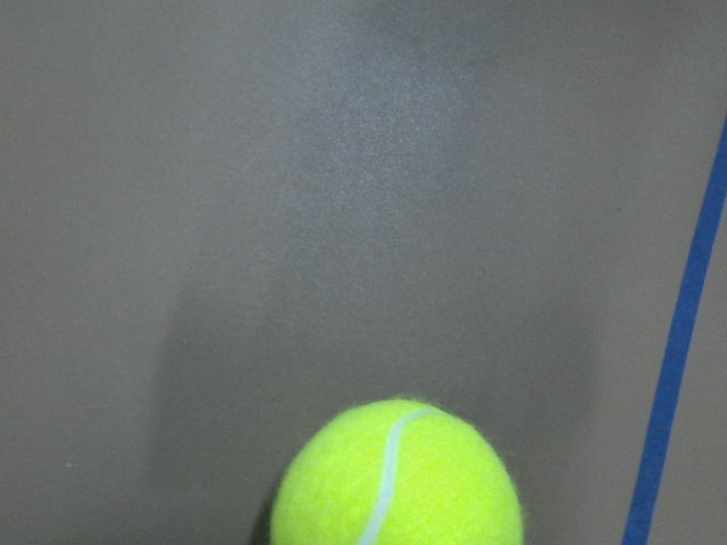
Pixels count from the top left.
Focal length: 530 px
Prompt: need distance the spot at (643,274) to the spot at (58,65)
Report lengths in metres. A rough figure will do.
Response: 0.24

Prompt: need distance the spot at (347,459) to the spot at (244,41)
Report lengths in metres. A rough figure will do.
Response: 0.16

Prompt: need distance the spot at (315,476) to the spot at (635,58)
Report lengths in metres. A rough figure will do.
Response: 0.22

Prompt: Depth to the spot at (347,459), please. Report lengths in metres. A rough figure will do.
Response: 0.14

Prompt: Depth reading at the spot at (244,41), in metres? A rough figure will do.
Response: 0.20

